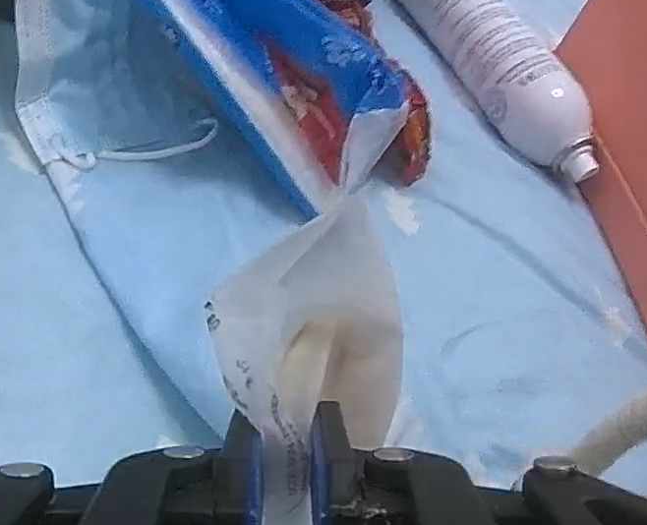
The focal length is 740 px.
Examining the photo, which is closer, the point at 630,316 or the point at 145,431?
the point at 145,431

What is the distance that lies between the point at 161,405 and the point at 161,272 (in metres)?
0.055

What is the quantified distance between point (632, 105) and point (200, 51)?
0.267 metres

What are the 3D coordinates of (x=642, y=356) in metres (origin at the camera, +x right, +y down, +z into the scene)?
(0.170, 0.050, 0.365)

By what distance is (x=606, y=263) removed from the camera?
40.2cm

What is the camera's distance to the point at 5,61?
0.308 metres

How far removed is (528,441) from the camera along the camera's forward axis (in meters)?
0.294

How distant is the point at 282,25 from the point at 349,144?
2.35 inches

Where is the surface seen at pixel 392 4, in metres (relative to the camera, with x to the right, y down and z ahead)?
(0.049, -0.178, 0.486)

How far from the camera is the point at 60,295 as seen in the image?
253 mm

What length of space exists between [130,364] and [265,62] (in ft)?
0.451

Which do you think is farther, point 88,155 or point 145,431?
point 88,155

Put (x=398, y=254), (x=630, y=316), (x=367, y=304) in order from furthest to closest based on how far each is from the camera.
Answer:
(x=630, y=316)
(x=398, y=254)
(x=367, y=304)

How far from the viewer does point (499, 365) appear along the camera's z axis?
1.041 ft

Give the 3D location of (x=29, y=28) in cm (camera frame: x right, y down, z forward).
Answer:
(-11.9, -9.6, 27.4)

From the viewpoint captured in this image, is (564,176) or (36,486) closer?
(36,486)

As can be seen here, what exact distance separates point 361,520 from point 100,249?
198mm

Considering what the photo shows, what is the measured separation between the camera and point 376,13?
18.52 inches

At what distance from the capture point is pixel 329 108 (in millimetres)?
313

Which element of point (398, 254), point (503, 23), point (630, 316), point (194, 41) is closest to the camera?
point (194, 41)

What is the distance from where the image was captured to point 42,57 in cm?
28.2

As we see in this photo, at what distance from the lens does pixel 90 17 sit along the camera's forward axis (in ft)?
0.968

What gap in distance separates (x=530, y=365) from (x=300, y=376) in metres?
0.211
